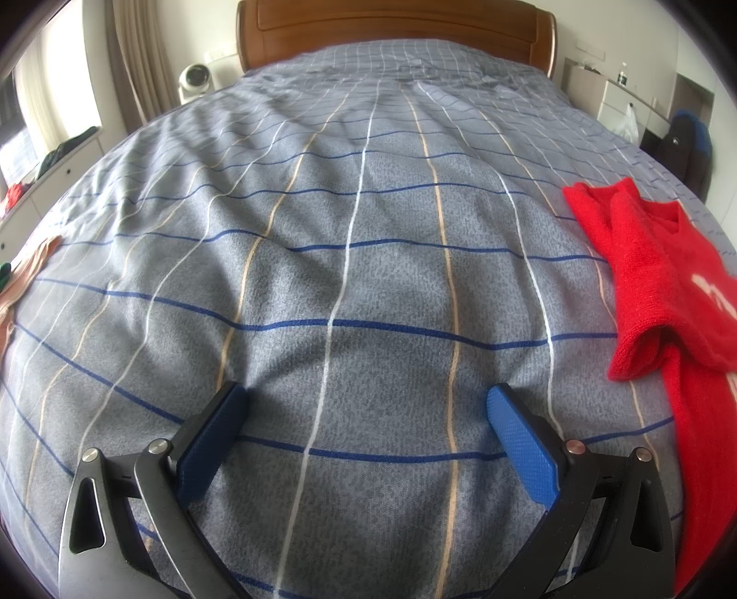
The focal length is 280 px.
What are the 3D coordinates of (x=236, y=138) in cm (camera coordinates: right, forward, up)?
(-14.0, 24.5, 18.0)

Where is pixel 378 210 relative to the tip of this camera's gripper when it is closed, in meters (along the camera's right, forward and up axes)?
(0.007, 0.016, 0.085)

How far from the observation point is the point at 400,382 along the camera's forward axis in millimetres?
89

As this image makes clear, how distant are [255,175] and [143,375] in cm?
15.5

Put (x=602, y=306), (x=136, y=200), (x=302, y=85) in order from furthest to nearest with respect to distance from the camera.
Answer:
(x=302, y=85), (x=136, y=200), (x=602, y=306)

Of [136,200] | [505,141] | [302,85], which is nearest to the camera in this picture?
[136,200]

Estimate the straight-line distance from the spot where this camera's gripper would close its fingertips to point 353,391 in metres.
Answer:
0.043

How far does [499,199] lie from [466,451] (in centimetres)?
14.3

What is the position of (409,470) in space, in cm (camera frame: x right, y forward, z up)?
(1.4, 7.7, -5.1)

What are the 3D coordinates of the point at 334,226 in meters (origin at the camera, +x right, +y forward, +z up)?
(-0.016, 0.140, 0.039)

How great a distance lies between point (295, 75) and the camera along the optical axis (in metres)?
0.645

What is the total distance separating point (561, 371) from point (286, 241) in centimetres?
13.4

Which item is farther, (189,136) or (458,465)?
(189,136)

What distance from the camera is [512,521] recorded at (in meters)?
0.066

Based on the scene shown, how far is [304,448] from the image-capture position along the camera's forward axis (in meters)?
0.081

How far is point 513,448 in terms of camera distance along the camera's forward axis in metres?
0.071

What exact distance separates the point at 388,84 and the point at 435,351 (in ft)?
2.007

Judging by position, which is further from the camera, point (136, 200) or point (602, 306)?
point (136, 200)

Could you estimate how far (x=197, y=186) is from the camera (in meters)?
0.173

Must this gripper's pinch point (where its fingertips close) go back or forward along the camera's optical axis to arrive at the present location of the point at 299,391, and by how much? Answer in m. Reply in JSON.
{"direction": "back", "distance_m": 0.042}

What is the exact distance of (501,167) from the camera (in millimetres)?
191

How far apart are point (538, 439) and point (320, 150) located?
22.7cm

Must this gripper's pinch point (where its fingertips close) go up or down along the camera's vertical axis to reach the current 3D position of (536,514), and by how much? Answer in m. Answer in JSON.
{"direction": "down", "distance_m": 0.039}

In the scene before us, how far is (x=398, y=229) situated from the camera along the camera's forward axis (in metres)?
0.136

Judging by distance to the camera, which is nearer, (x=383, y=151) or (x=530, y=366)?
(x=530, y=366)

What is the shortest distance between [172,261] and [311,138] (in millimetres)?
162

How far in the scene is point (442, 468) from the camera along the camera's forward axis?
0.251ft
